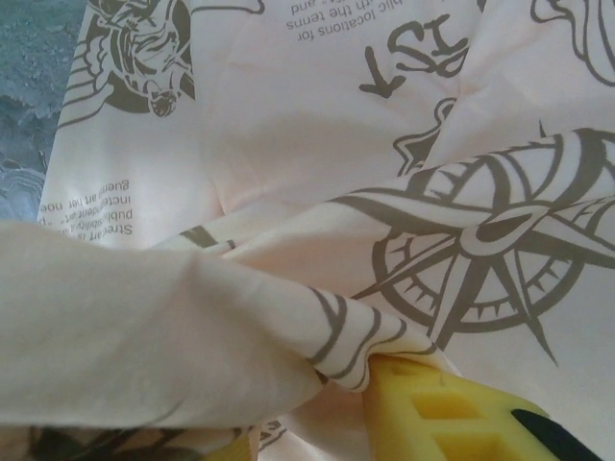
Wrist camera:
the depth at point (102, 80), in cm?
20.2 cm
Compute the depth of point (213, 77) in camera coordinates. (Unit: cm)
15.3 cm
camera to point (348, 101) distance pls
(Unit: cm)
13.9 cm
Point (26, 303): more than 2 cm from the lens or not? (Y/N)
Y
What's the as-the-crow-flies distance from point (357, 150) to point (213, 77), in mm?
68 mm
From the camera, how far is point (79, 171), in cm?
19.7 cm
